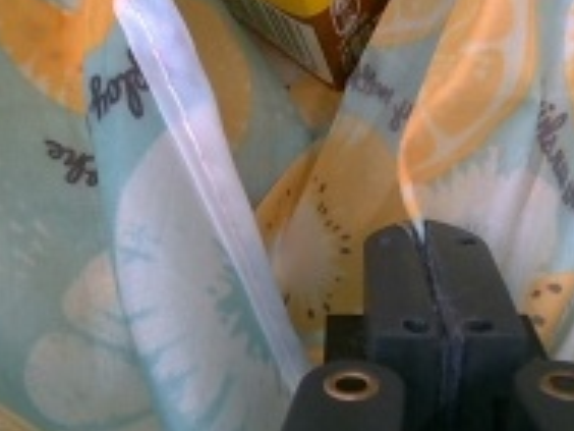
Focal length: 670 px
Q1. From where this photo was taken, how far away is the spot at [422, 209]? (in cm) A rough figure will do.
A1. 12

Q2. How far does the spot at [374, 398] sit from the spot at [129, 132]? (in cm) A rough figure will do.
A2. 5

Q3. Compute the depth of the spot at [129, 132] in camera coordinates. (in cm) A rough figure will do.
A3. 10

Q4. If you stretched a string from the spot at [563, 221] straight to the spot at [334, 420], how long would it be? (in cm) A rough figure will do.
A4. 6

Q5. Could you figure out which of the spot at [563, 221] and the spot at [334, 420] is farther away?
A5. spot at [563, 221]

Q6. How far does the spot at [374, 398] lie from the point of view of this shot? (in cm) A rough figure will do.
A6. 7

